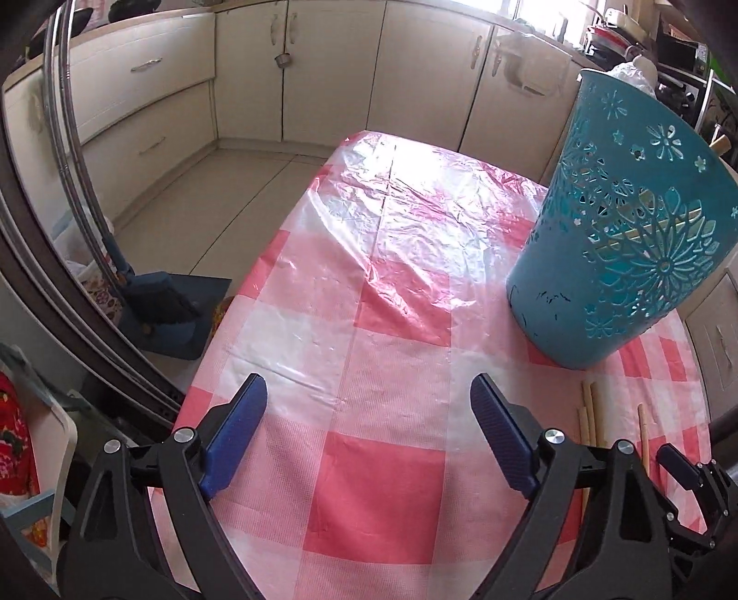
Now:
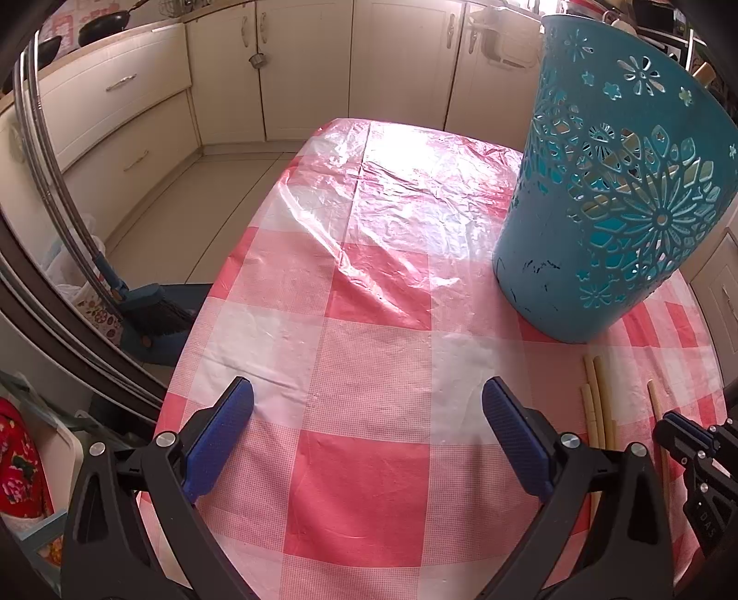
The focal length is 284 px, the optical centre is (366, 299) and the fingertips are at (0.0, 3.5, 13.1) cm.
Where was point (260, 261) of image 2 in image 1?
[291, 265]
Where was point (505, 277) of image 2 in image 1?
[518, 303]
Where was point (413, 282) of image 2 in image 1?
[436, 301]
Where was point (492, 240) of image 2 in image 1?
[507, 267]
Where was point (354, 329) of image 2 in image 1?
[381, 340]
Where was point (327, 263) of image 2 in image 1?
[356, 274]
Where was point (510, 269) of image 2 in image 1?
[524, 297]
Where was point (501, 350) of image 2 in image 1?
[510, 369]
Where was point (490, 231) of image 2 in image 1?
[505, 259]
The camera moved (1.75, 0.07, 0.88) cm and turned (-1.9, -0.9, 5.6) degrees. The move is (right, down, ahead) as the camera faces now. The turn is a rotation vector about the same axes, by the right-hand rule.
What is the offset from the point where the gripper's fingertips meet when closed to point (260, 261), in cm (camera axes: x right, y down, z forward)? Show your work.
Match in image 1: (291, 265)
Lens distortion: too large to triangulate
Depth by eye ≈ 15.7 cm
Right of the camera ≈ -6.2 cm
Down from the camera ≈ -2.2 cm
From the fingertips = (right, down, depth) - fingertips = (-6.2, -2.2, 15.7) - (0.0, 3.5, 13.1) = (-6.2, -5.7, 2.6) cm
Between the fingers? no
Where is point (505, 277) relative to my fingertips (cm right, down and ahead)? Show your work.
Match in image 1: (518, 303)
Lens distortion: too large to triangulate
Depth by eye ≈ 15.5 cm
Right of the camera ≈ 8.3 cm
Down from the camera ≈ -1.3 cm
From the fingertips = (right, down, depth) - fingertips = (8.3, -1.3, 15.5) - (0.0, 3.5, 13.1) = (8.3, -4.8, 2.4) cm
Between the fingers? no
